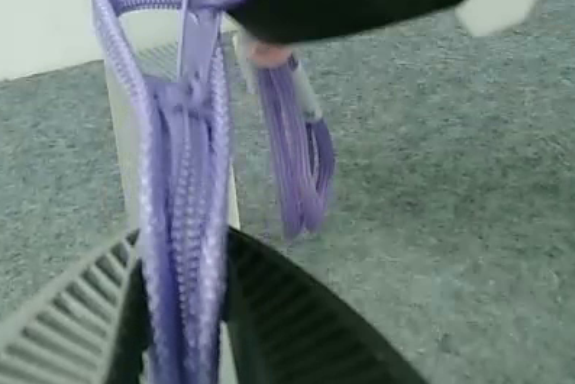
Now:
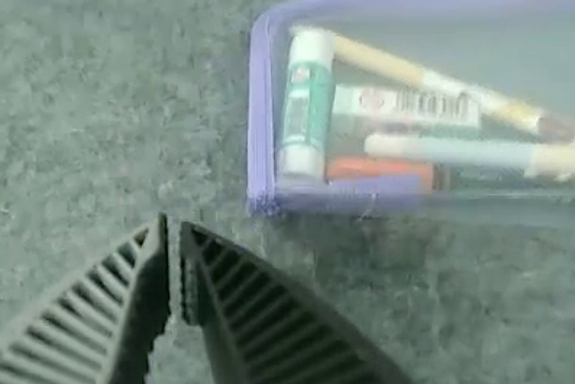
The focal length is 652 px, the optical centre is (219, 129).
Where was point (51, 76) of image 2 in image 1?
out of view
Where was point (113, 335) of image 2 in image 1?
on the gripper
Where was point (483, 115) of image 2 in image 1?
hidden
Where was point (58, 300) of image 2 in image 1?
on the gripper
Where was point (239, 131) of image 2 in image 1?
hidden
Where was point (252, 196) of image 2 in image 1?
out of view
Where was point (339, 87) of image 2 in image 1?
hidden
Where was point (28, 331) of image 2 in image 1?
on the gripper
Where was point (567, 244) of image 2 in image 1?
out of view
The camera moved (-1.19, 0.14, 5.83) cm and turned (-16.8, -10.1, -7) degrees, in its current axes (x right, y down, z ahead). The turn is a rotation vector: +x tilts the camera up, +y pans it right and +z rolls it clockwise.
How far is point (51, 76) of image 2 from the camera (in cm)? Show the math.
Same point in image 1: out of view, so can't triangulate
Estimated depth: about 32.0 cm
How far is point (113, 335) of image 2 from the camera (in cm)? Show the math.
Same point in image 1: it moves with the camera, so can't triangulate
Estimated depth: about 9.6 cm
